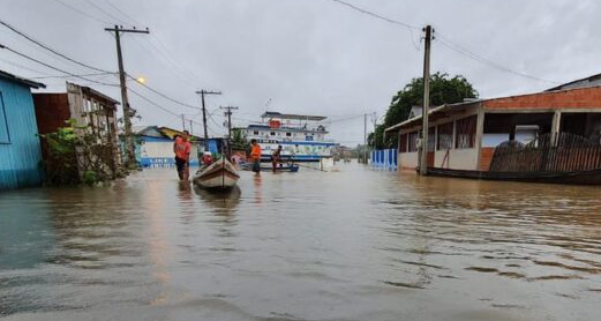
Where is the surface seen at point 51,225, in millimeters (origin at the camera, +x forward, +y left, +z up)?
(4956, 3048, -828)

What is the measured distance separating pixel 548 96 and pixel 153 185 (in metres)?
15.0

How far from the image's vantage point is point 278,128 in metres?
68.2

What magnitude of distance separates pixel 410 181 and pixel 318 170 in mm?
13637

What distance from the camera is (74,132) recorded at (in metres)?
11.1

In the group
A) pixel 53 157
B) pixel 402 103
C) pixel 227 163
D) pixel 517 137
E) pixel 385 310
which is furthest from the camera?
pixel 402 103

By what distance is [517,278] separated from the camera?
2.29 meters

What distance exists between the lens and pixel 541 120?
1694 centimetres

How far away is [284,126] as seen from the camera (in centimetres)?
7289

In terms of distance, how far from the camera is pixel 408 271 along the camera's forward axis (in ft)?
8.37

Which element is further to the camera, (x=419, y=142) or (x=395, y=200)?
(x=419, y=142)

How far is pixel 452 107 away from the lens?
52.7 feet

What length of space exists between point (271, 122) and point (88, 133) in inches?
2248

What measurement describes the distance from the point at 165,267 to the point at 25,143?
10.3 meters

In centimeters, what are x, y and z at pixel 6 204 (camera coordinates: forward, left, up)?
(712, 510, -80)

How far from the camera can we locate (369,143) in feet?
205

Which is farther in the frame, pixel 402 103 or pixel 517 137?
pixel 402 103

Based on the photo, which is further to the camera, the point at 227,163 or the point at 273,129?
the point at 273,129

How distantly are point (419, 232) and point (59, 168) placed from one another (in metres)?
10.9

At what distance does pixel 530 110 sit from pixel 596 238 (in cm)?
1257

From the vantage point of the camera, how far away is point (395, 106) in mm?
40208

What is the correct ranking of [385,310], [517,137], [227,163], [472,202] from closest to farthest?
1. [385,310]
2. [472,202]
3. [227,163]
4. [517,137]

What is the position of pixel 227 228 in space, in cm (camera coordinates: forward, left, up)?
(459, 84, -84)
